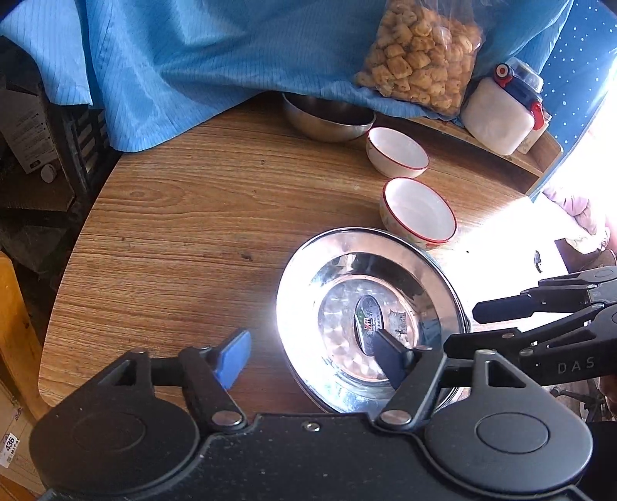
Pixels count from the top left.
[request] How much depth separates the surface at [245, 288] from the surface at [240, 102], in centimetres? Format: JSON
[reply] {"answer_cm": 11.0}
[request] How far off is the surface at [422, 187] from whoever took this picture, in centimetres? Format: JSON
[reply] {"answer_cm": 29.8}
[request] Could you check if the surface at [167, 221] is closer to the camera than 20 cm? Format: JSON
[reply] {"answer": false}
